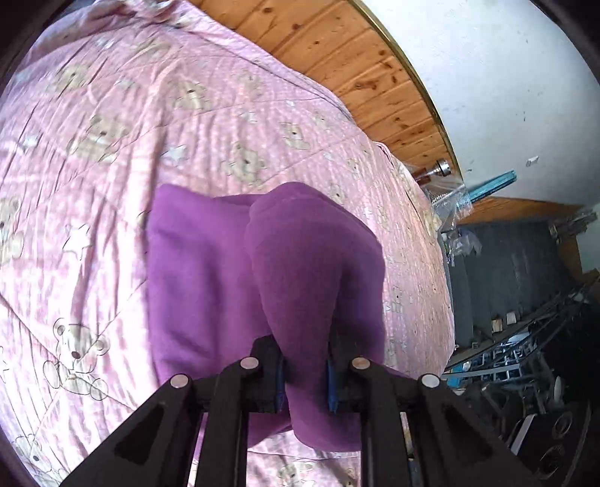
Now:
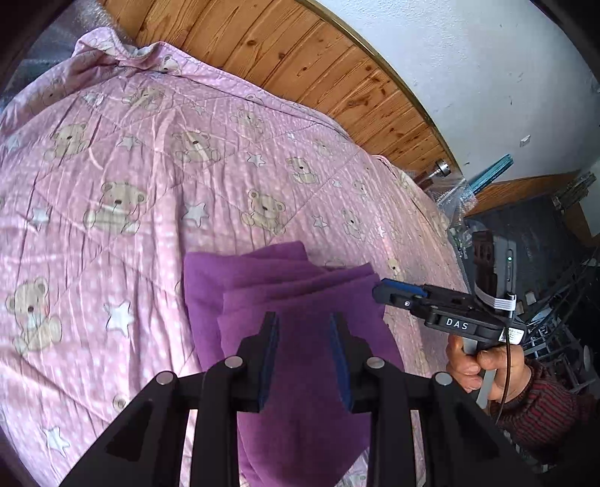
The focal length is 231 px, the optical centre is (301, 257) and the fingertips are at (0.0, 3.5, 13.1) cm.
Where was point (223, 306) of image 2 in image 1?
[187, 242]
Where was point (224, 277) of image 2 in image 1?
[193, 214]
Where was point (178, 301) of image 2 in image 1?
[137, 232]
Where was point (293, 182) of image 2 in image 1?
[282, 144]
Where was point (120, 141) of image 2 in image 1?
[119, 81]
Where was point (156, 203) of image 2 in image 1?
[139, 139]
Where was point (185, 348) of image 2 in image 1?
[134, 281]
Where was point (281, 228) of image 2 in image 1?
[260, 184]
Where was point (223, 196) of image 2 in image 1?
[206, 143]
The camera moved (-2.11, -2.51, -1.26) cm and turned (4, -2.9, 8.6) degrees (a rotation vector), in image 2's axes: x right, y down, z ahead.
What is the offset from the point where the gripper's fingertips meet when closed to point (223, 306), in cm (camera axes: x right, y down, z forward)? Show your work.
Same point in image 1: (187, 242)
Lens distortion: too large to triangulate
Estimated depth: about 16.4 cm
Right of the camera: about -5.9 cm
Down from the camera: about 3.7 cm
From the fingertips = (right, down, depth) - fingertips = (-5.9, 3.7, 16.4) - (0.0, 3.5, 13.1) = (-5.9, 0.2, 3.3) cm
Would closing now pinch that exact spot? no
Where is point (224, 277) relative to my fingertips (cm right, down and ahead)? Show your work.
Same point in image 1: (193, 214)
Lens distortion: too large to triangulate
Estimated depth: about 16.9 cm
Right of the camera: about -5.9 cm
Down from the camera: about 1.5 cm
From the fingertips = (right, down, depth) - fingertips = (-5.9, 1.5, 16.9) - (0.0, 3.5, 13.1) = (-5.9, -2.0, 3.8) cm
Would closing now pinch that exact spot? no
